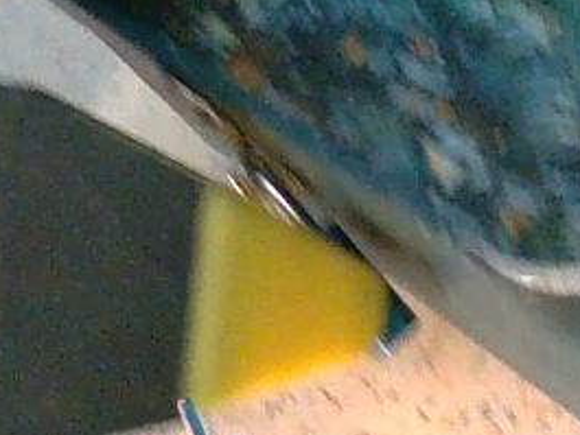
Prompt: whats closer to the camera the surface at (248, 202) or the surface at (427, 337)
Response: surface at (248, 202)

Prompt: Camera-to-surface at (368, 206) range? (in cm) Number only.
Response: 12.1

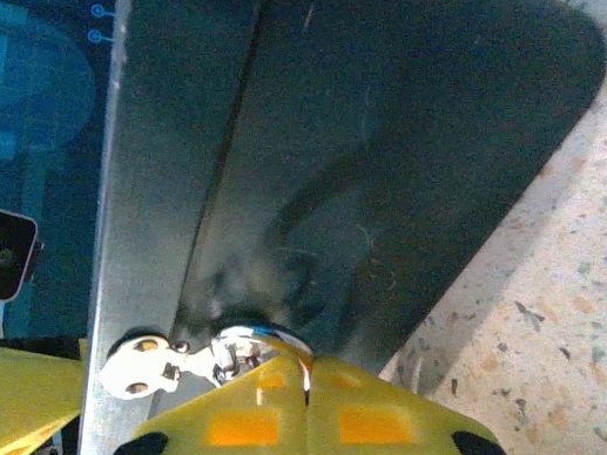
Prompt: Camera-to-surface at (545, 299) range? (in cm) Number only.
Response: 8.2

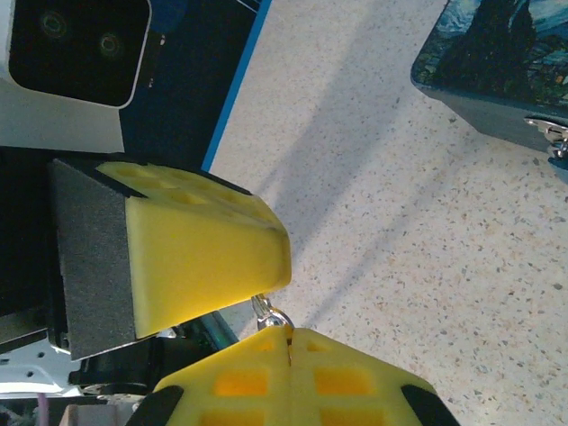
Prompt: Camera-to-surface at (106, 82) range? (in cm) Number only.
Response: 12.8

